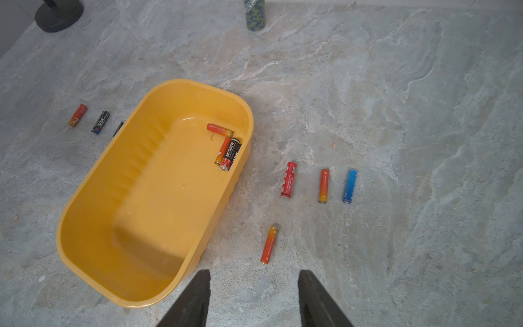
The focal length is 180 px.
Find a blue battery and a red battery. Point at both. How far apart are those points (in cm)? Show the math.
Blue battery: at (351, 179), depth ≈ 24.6 cm
Red battery: at (291, 166), depth ≈ 25.7 cm
Difference in the image plane ≈ 8.0 cm
Depth difference = 25.7 - 24.6 = 1.1 cm
Total distance = √(difference in the image plane² + depth difference²) = √(8.0² + 1.1²) = 8.1 cm
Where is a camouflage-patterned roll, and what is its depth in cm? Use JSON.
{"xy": [251, 17], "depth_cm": 35.6}
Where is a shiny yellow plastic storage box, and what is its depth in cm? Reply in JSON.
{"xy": [146, 206], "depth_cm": 27.3}
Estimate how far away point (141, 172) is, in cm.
28.9
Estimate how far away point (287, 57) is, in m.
0.344
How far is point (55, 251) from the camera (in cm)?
27.0
